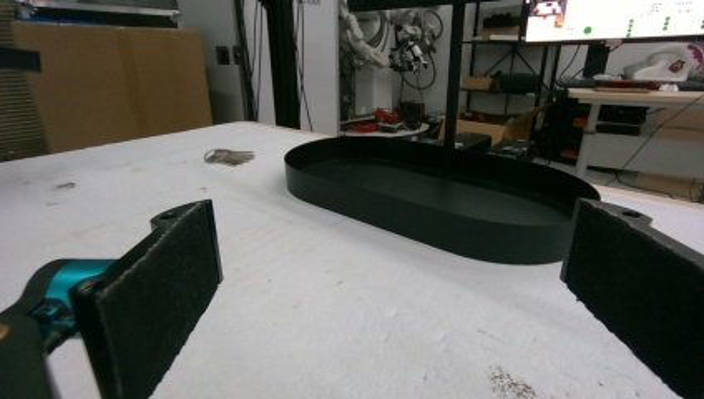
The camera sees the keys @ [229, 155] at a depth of 0.5 metres.
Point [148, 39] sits 1.7 metres from the camera.
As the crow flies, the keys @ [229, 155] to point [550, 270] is 0.4 metres.
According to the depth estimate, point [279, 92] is 1.4 metres from the camera.
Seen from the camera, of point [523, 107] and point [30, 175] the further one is point [523, 107].
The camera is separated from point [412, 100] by 3.5 metres.
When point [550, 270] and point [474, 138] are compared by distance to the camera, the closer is point [550, 270].
